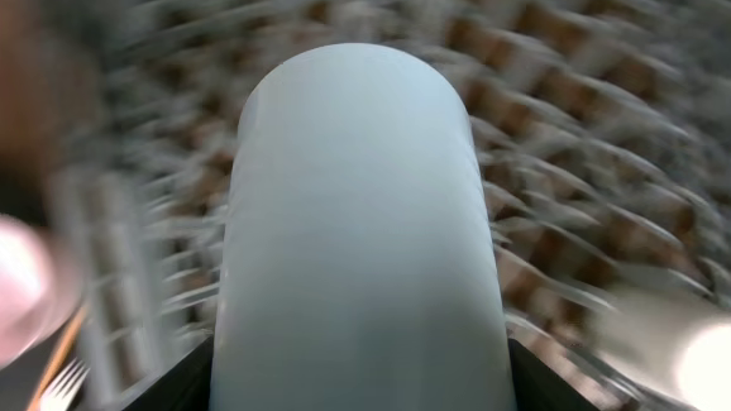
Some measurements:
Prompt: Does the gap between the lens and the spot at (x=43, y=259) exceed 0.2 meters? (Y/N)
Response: Y

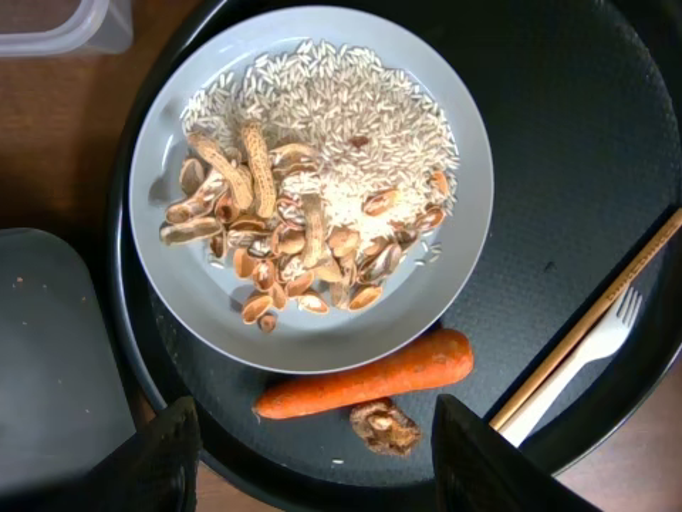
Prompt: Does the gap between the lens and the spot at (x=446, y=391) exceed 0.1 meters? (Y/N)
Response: Y

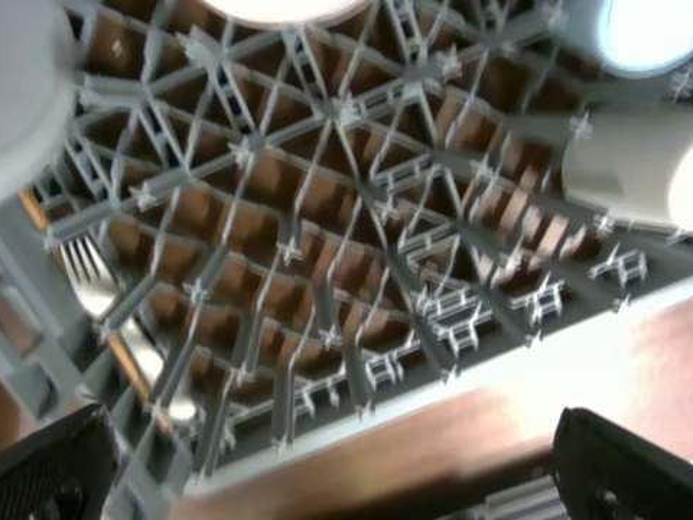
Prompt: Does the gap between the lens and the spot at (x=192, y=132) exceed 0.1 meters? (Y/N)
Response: Y

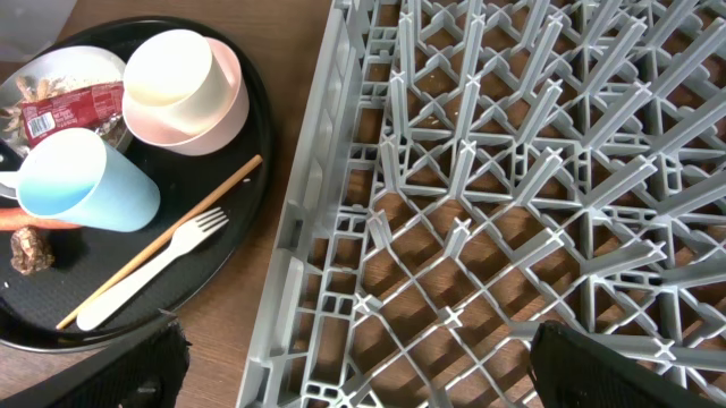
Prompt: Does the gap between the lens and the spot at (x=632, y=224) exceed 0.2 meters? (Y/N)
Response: Y

